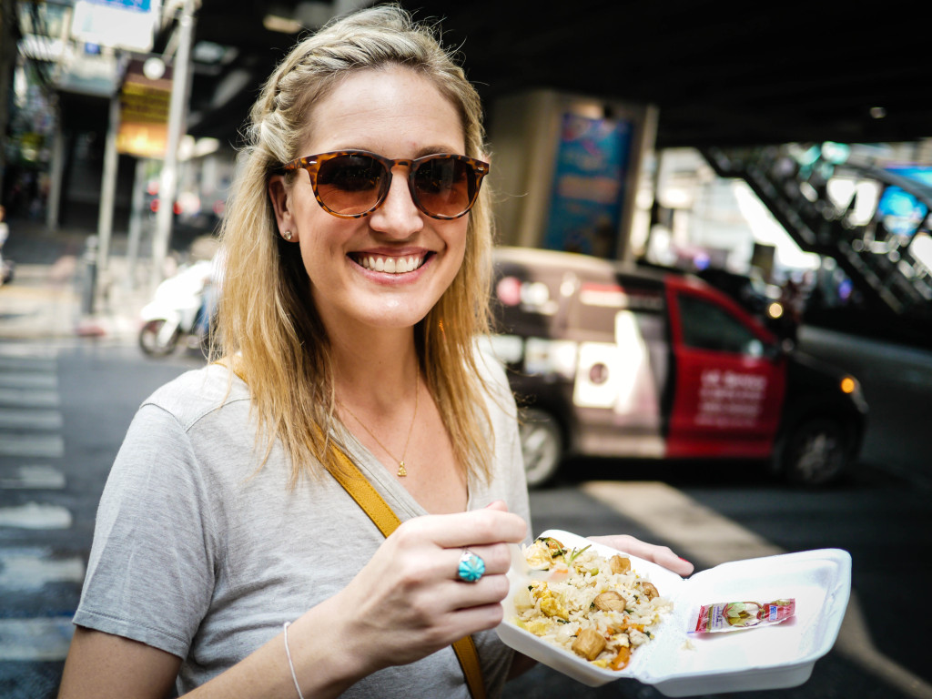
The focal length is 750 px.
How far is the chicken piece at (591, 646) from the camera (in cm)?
124.1
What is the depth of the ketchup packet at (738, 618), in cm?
128.2
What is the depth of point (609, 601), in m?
1.359
